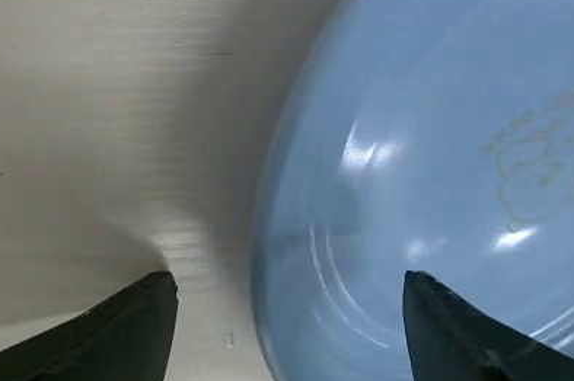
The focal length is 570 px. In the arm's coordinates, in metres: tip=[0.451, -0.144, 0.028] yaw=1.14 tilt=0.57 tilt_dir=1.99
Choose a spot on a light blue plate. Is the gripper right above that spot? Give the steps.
Light blue plate: at (528, 114)
Going straight down, the gripper lands at: (284, 282)
Offset right in the picture ≈ 0.071 m
Offset up in the picture ≈ 0.036 m
Picture right, in the arm's axes = (cos(yaw), sin(yaw)) = (cos(1.14), sin(1.14)) = (0.418, 0.909)
Picture up, in the arm's axes = (-sin(yaw), cos(yaw)) = (-0.909, 0.418)
Move = offset right × picture right + offset up × picture up = 0.071 × (0.418, 0.909) + 0.036 × (-0.909, 0.418) = (-0.003, 0.080) m
Goal = tip + move = (0.451, -0.144) + (-0.003, 0.080) = (0.448, -0.064) m
Length of the move = √((-0.003)² + 0.080²) = 0.080 m
Lined up (within 0.02 m)? 0.080 ≥ 0.02, so no
